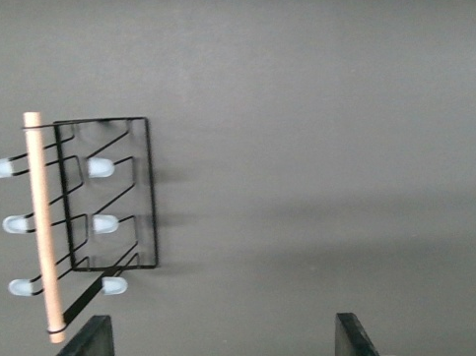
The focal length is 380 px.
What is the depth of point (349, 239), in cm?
56.8
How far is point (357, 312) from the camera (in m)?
0.591
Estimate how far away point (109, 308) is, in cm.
59.7
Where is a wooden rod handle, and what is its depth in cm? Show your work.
Position in the image: (56, 327)
Endpoints: (30, 113), (58, 342)
Apparent size = sqrt((58 - 30)^2 + (342 - 113)^2) = 231 px
Actual size ≈ 25.1 cm
Distance from the camera = focal length * actual size / apparent size = 380 * 25.1 / 231 = 41.3 cm
